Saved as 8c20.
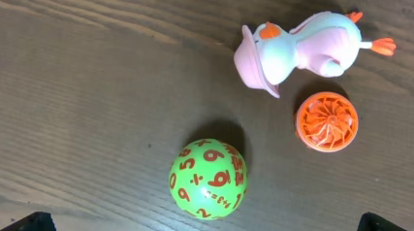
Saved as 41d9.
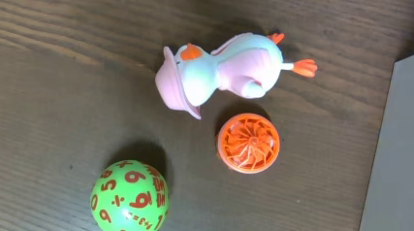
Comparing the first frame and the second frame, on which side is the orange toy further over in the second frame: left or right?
left
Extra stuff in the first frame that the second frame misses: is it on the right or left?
left
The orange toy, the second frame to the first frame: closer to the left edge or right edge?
right edge
